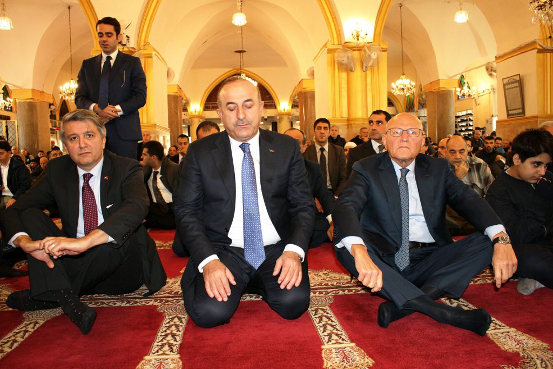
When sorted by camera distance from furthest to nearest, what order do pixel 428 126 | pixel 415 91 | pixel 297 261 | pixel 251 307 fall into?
1. pixel 415 91
2. pixel 428 126
3. pixel 251 307
4. pixel 297 261

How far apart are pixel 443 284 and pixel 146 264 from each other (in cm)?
174

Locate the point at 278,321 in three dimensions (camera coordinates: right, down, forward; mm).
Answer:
(10, 746, 2414)

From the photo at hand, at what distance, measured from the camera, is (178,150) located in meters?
9.07

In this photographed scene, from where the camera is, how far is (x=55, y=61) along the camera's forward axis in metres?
15.9

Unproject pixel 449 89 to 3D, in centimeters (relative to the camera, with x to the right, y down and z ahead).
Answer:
(569, -313, 1459)

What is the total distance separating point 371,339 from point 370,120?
3.67 m

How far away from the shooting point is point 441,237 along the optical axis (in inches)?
101

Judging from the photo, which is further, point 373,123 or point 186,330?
point 373,123

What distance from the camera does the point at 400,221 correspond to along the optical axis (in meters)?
2.47

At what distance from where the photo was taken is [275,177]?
7.89 ft

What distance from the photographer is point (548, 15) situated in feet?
24.0

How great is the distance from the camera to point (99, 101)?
371 cm

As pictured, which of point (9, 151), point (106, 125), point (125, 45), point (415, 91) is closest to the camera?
point (106, 125)

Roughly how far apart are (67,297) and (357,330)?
1520mm

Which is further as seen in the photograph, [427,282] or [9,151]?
[9,151]

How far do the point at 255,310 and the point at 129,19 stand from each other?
8.01 metres

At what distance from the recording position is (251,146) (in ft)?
8.14

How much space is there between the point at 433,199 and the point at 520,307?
802 mm

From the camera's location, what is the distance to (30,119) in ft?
48.6

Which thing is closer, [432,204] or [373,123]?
[432,204]

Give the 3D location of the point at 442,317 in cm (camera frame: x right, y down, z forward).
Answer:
(79, 63, 211)

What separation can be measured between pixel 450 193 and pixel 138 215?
5.85 feet
